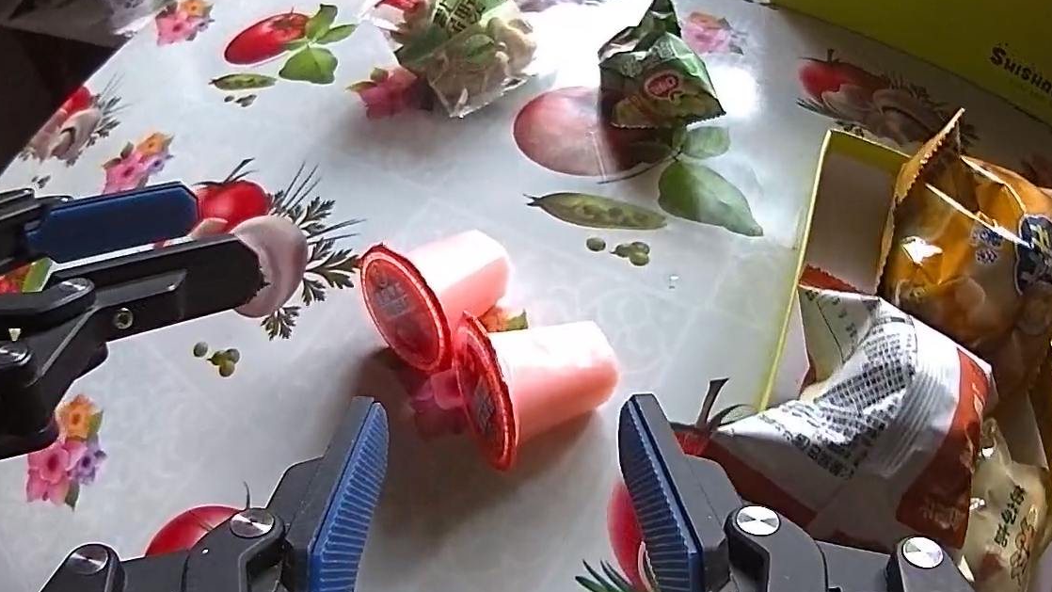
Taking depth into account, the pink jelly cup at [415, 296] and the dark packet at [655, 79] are 15cm apart.
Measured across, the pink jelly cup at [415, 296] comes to 5cm.
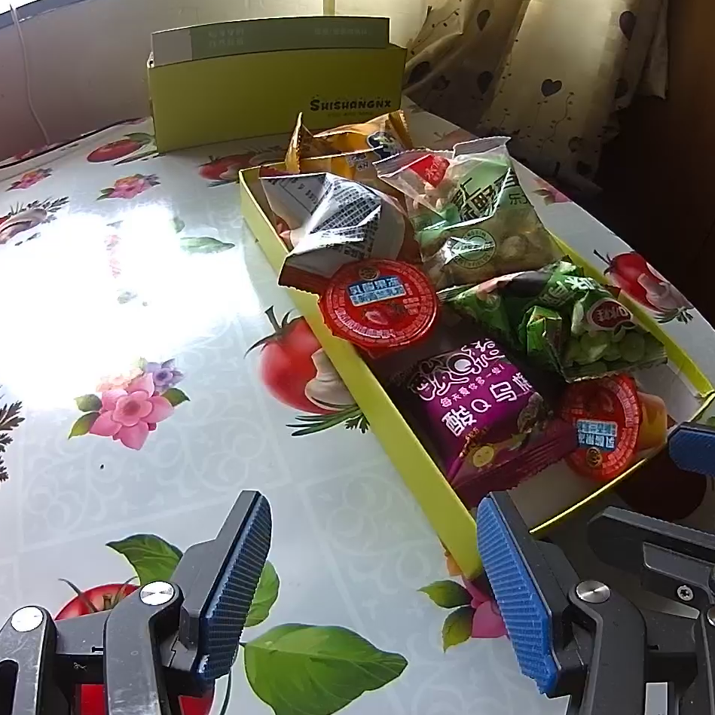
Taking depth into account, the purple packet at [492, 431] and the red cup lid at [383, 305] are 7cm apart.
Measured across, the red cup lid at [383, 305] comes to 5cm.
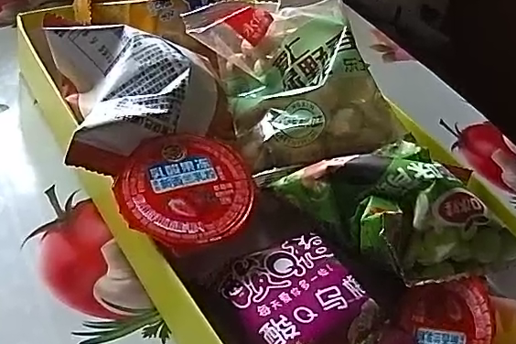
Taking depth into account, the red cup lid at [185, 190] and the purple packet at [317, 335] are 6cm apart.
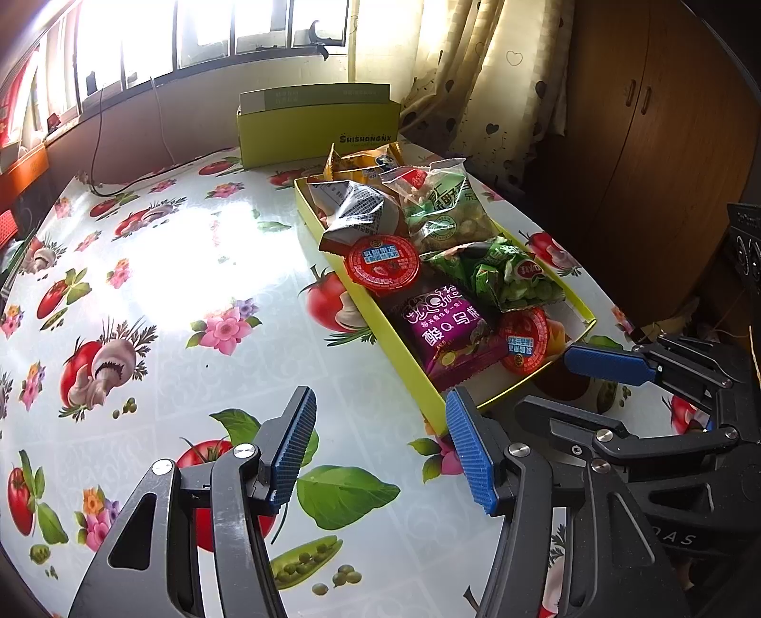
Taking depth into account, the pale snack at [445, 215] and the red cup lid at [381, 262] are 6cm apart.
